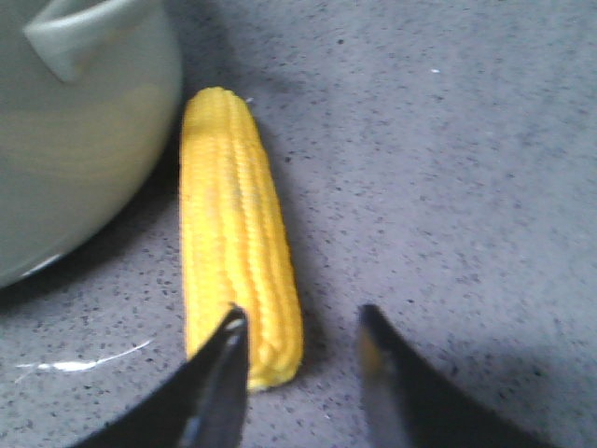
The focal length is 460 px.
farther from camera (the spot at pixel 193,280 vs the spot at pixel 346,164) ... the spot at pixel 346,164
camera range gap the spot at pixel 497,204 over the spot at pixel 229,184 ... 4 cm
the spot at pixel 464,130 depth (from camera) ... 27 cm
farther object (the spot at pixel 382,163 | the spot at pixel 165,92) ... the spot at pixel 382,163
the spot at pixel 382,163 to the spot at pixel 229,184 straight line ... 10 cm
